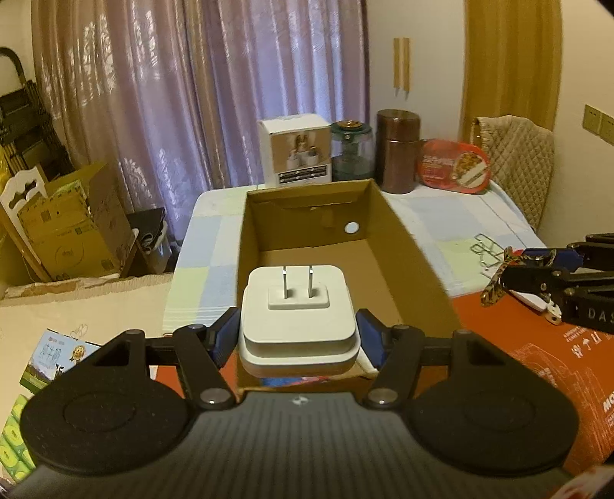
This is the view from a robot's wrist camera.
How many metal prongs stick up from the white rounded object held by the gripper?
Two metal prongs stick up from it.
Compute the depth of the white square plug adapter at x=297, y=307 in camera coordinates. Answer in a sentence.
I'd estimate 13.4cm.
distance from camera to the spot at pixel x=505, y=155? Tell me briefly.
Maybe 69.4cm.
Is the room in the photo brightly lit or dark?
The room is brightly lit.
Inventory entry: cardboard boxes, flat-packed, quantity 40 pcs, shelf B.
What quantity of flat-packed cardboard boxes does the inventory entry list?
40 pcs
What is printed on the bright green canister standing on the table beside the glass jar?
The canister beside the glass jar is dark brown, not bright green.
